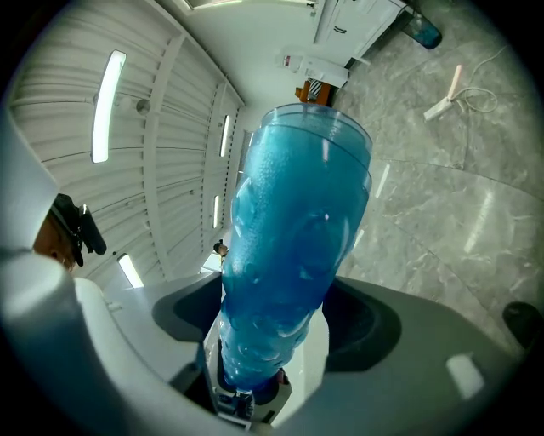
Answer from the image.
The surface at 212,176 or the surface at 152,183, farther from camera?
The surface at 212,176.
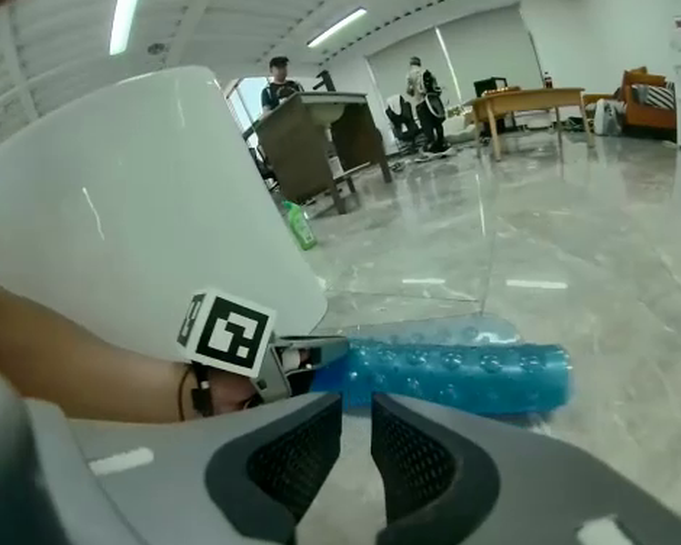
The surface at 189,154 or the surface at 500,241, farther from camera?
The surface at 500,241.
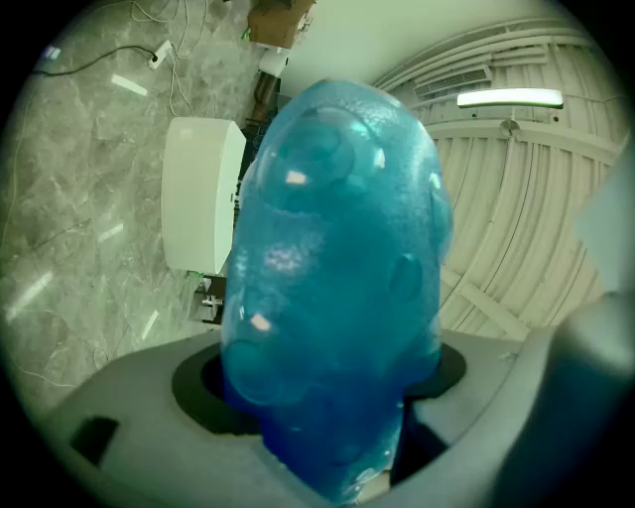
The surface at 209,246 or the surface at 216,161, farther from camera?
The surface at 209,246.
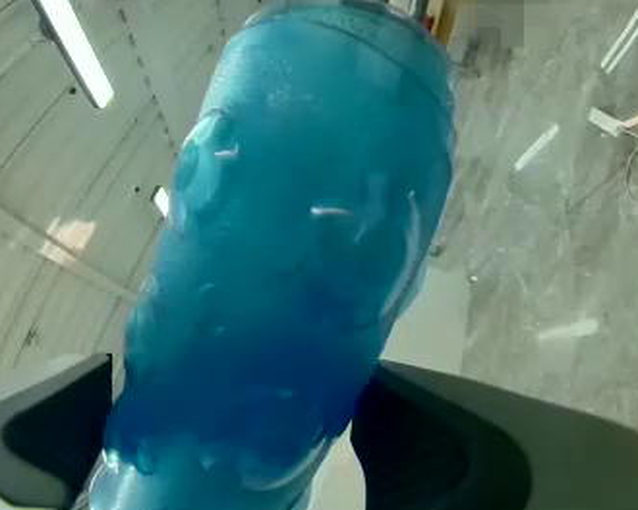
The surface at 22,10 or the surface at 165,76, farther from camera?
The surface at 165,76.
